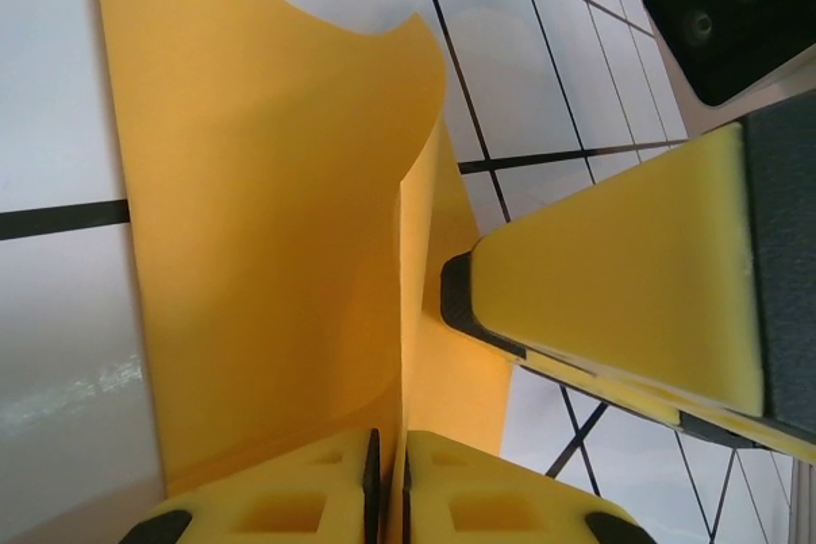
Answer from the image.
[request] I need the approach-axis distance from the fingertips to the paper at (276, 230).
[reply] Approximately 32 mm
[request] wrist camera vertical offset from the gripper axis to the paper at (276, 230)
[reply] Up by 29 mm
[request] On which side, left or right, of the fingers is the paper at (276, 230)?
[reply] Left
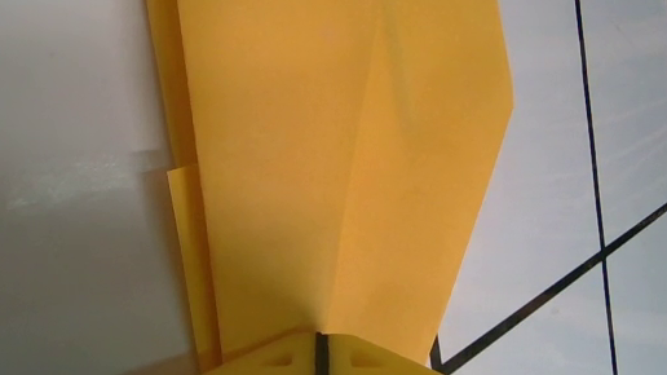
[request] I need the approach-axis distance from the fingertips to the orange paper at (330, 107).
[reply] Approximately 24 mm
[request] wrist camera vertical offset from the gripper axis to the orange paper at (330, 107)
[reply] Up by 40 mm
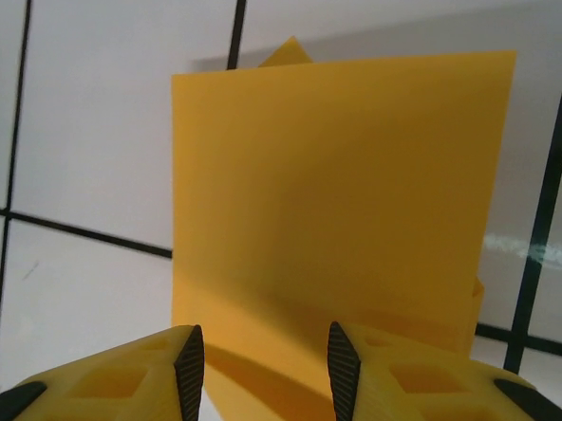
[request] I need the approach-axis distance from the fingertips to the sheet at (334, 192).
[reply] Approximately 38 mm
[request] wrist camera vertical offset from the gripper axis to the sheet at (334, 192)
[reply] Up by 24 mm
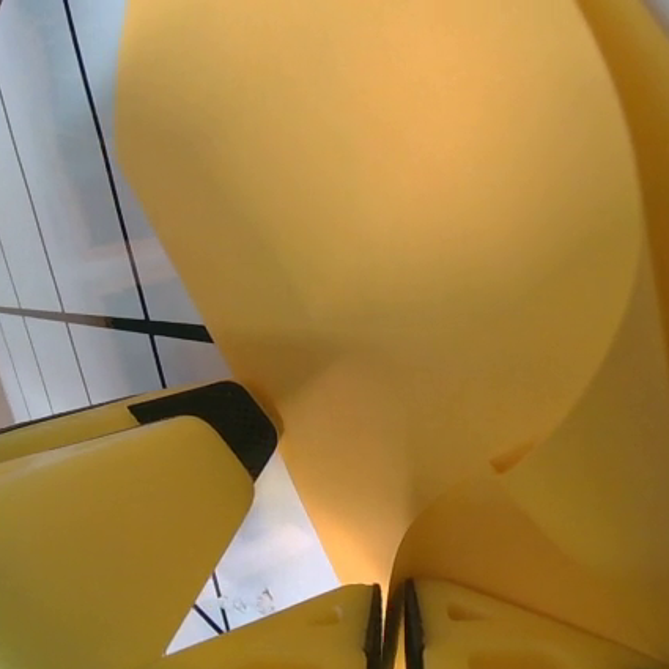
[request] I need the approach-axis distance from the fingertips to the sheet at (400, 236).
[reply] Approximately 9 mm
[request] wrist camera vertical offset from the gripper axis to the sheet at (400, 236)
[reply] Up by 54 mm
